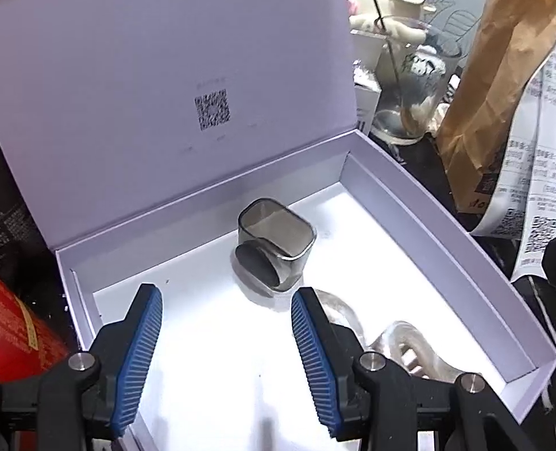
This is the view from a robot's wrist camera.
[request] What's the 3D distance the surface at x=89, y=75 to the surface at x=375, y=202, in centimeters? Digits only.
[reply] 21.2
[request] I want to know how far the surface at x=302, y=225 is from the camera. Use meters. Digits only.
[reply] 0.209
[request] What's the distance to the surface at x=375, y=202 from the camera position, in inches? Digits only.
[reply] 10.3
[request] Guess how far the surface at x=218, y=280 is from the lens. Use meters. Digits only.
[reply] 0.227
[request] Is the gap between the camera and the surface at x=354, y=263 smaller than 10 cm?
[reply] No.
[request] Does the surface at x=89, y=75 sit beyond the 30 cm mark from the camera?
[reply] No.
